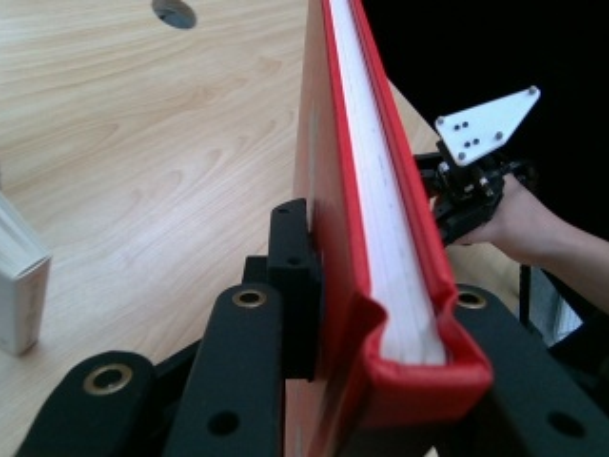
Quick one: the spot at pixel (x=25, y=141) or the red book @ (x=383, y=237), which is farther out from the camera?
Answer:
The spot at pixel (x=25, y=141)
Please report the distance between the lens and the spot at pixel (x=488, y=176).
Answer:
About 35.9 cm
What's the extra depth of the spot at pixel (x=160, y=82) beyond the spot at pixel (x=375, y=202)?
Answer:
About 32.0 cm
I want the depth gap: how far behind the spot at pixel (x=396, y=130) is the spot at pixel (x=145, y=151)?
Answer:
About 26.5 cm
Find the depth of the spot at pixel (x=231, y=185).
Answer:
About 38.0 cm
